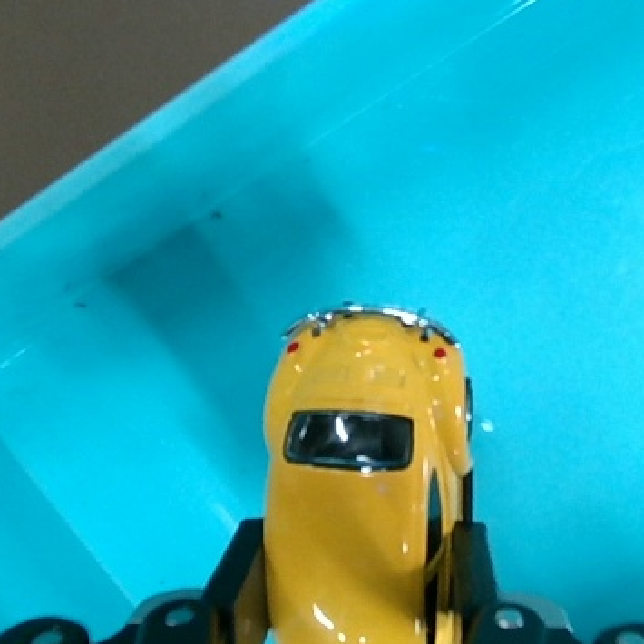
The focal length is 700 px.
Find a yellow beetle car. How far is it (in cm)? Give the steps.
Pixel: (369, 396)
Edge pixels: (265, 522), (454, 522)
Apparent size = 454 - 265 = 189 px
Actual size ≈ 4.1 cm
Distance from the camera = focal length · actual size / apparent size = 700 · 4.1 / 189 = 15.2 cm
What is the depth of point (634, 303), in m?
0.227
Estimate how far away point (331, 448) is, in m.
0.146
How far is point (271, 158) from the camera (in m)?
0.218
